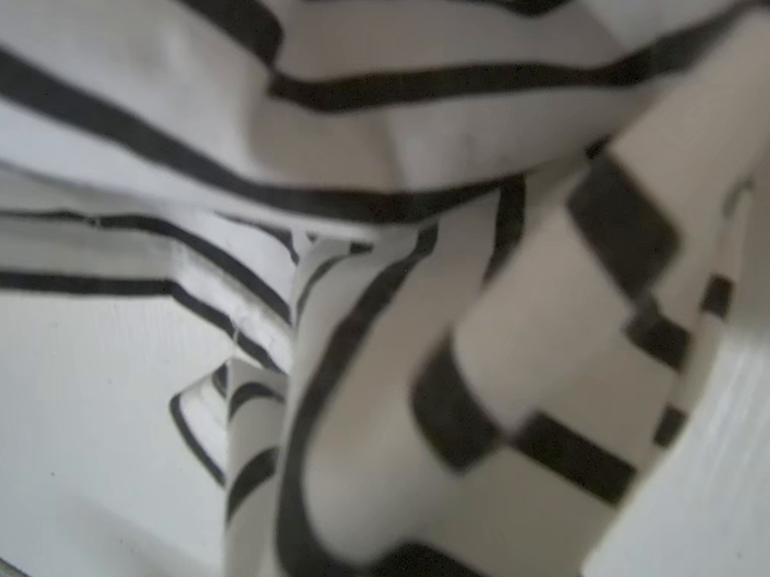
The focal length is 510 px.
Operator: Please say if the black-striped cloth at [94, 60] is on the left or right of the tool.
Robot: left
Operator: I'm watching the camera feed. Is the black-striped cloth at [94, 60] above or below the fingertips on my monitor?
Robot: above
